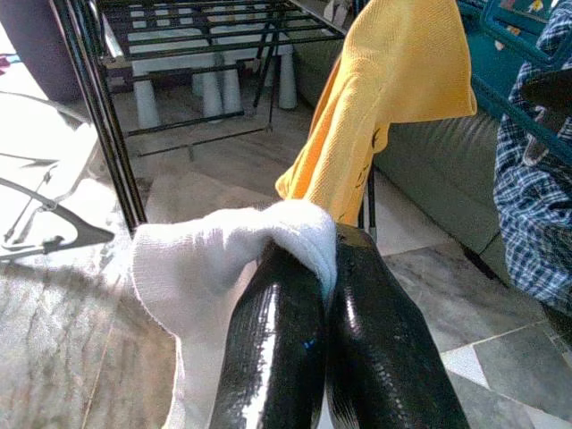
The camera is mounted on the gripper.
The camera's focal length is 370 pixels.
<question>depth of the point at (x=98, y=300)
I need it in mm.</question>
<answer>Around 837 millimeters</answer>
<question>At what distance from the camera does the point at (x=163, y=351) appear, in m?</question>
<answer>Around 0.771 meters</answer>
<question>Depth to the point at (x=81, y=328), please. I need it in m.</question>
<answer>Around 0.789 meters</answer>
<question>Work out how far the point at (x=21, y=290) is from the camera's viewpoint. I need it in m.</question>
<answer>Around 0.836 meters</answer>
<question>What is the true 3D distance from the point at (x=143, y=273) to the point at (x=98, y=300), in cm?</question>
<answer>Around 87.7 centimeters</answer>
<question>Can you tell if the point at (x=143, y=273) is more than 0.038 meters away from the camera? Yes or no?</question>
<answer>Yes</answer>
